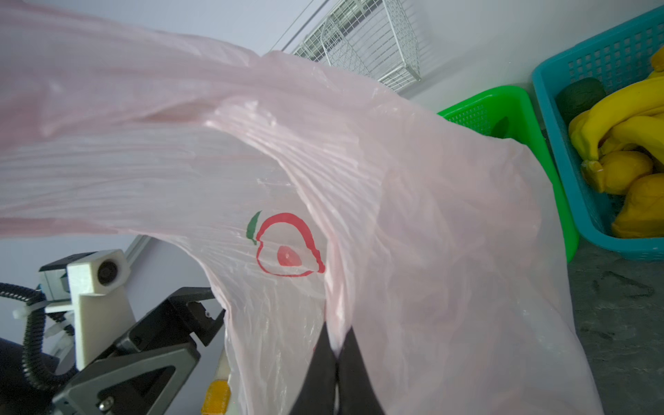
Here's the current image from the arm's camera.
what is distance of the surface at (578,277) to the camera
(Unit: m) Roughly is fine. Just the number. 0.32
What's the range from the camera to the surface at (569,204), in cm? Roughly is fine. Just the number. 28
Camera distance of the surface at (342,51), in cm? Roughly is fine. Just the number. 47
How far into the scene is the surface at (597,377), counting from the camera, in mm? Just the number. 267
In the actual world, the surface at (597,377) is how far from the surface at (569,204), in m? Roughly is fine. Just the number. 0.19
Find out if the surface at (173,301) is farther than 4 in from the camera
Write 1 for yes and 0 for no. 1
